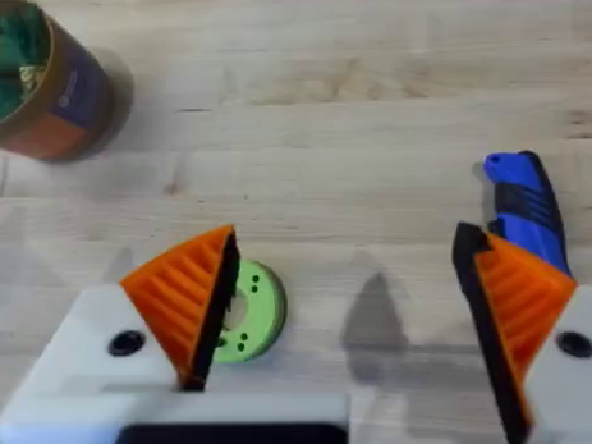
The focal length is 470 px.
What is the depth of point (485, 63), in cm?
42.5
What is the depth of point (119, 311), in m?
0.127
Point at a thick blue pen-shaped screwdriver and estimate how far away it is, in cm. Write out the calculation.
Position in the image: (526, 205)
Edge pixels: (493, 219), (557, 209)
Apparent span = sqrt((557 - 493)^2 + (219 - 209)^2) = 65 px
Actual span ≈ 4.7 cm
Depth = focal length * actual span / apparent span = 470 * 4.7 / 65 = 34.0 cm
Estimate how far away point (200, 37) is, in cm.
49.5
